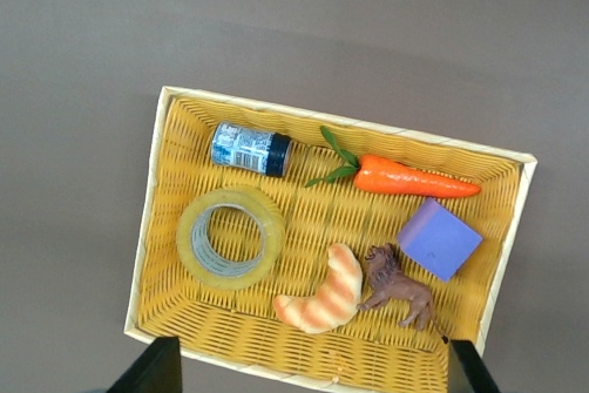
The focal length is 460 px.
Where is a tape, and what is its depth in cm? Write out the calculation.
Pixel: (203, 262)
Opposite edges: (176, 238), (283, 238)
Apparent size = 283 − 176 = 107 px
True size ≈ 11.5 cm
Depth = focal length × true size / apparent size = 460 × 11.5 / 107 = 49.4 cm
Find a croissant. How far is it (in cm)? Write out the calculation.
Pixel: (318, 312)
Opposite edges: (294, 325), (359, 264)
Apparent size = √((359 − 294)² + (325 − 264)²) = 89 px
True size ≈ 10.2 cm
Depth = focal length × true size / apparent size = 460 × 10.2 / 89 = 52.7 cm
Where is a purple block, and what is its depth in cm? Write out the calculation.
Pixel: (435, 238)
Opposite edges: (410, 218), (464, 262)
Apparent size = √((464 − 410)² + (262 − 218)²) = 70 px
True size ≈ 7.6 cm
Depth = focal length × true size / apparent size = 460 × 7.6 / 70 = 49.9 cm
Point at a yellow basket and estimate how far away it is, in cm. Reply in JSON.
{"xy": [376, 359], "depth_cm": 52.8}
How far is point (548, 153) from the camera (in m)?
0.525
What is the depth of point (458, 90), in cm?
51.9
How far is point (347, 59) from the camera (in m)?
0.519
